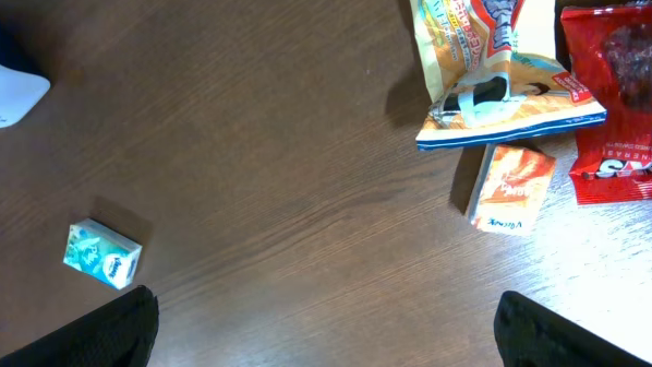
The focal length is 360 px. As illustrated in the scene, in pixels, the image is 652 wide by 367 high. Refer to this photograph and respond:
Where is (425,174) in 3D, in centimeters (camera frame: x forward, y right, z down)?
(33.9, 9.5, -0.9)

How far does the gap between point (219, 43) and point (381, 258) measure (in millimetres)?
268

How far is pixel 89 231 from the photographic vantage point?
1.272 ft

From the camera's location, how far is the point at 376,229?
1.179ft

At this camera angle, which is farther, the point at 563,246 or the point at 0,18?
the point at 0,18

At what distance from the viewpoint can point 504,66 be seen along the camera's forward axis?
0.25m

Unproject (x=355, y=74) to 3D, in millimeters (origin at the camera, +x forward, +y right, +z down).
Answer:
(328, 28, -101)

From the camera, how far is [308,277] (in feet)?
1.26

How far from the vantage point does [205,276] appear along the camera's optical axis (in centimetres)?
40.4

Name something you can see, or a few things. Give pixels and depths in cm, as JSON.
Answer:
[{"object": "yellow snack bag", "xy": [502, 58], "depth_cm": 25.5}, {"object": "pack", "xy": [103, 253], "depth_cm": 38.7}, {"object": "red bag", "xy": [623, 92], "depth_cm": 26.7}, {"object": "small orange sachet", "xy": [511, 187], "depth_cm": 30.4}]

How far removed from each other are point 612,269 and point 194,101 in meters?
0.44

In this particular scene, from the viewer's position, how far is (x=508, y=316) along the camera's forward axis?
89 mm

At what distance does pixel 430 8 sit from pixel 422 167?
0.453ft

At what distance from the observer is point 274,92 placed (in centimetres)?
34.3

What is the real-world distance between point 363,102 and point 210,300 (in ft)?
0.93

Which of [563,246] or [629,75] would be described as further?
[563,246]

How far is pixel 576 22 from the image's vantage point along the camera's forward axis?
0.911 feet

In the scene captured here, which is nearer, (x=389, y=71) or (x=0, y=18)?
(x=389, y=71)
